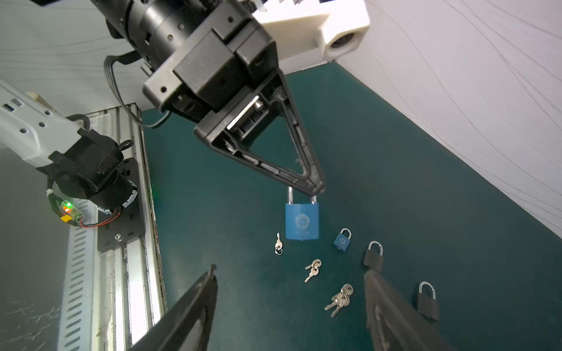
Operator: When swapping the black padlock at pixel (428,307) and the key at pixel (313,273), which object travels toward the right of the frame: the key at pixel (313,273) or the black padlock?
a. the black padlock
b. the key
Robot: b.
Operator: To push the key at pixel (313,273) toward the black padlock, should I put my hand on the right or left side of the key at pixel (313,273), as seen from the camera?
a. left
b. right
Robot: a.
